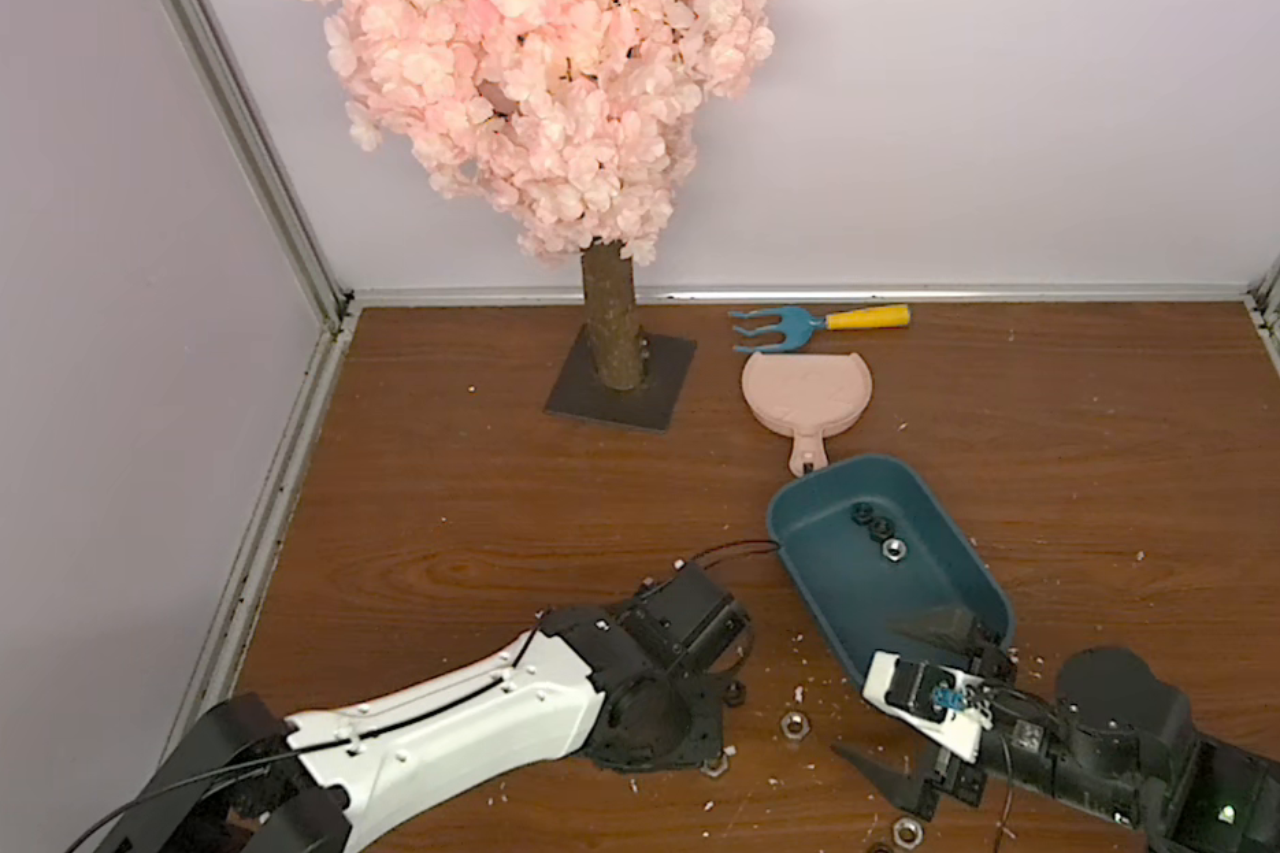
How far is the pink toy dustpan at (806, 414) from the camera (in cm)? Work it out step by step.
Actual size ≈ 13.0 cm
Endpoints: (749, 414), (864, 414)
Apparent size = 864 − 749 = 115 px
Focal length ≈ 990 px
Depth = focal length × actual size / apparent size = 990 × 13.0 / 115 = 111.9 cm
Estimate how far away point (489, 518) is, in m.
1.047
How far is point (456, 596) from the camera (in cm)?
98.6
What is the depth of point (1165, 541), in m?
1.036
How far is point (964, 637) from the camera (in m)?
0.684
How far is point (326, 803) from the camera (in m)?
0.442
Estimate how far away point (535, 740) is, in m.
0.567
